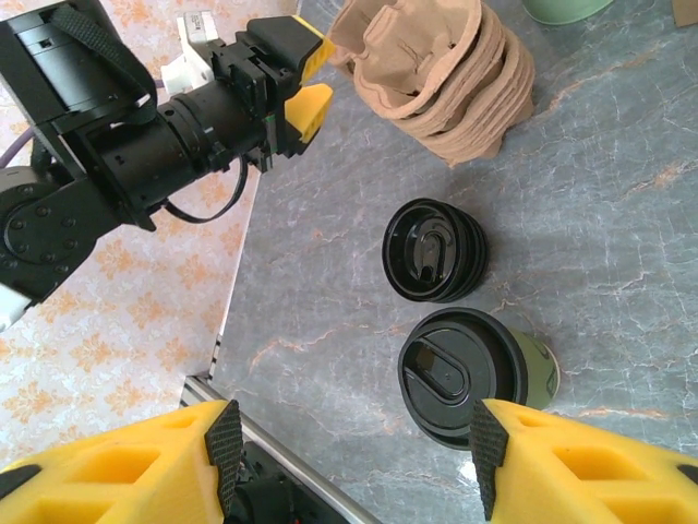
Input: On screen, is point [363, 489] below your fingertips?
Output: Yep.
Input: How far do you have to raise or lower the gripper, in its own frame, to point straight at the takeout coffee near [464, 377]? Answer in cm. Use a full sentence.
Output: In the gripper's frame, the vertical correction needed to align with the takeout coffee near [464, 377] is 10.6 cm down.
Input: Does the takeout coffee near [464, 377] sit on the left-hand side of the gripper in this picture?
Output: nope
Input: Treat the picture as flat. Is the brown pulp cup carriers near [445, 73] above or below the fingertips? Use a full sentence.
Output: In the picture, the brown pulp cup carriers near [445, 73] is above the fingertips.
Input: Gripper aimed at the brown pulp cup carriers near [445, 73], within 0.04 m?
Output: nope
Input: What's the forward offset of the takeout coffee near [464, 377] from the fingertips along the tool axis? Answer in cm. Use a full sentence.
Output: Along the tool axis, the takeout coffee near [464, 377] sits beyond the tool tip by 13.3 cm.
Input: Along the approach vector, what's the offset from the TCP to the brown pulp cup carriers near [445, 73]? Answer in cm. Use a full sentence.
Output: Measured along the approach axis, the fingertips are short of the brown pulp cup carriers near [445, 73] by 25.1 cm.
